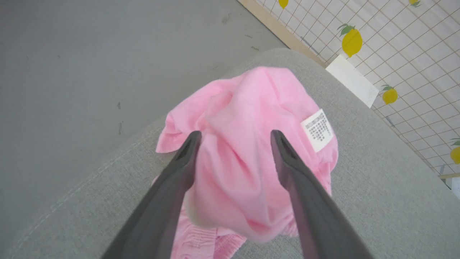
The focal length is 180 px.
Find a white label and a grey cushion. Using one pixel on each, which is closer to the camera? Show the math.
White label: at (318, 130), depth ≈ 12.4 cm
Grey cushion: at (377, 187), depth ≈ 21.0 cm
Compare the depths: 12.4 < 21.0
Answer: white label
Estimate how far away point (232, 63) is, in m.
0.719
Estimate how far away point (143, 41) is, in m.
0.675
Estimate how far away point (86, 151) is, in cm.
48.0
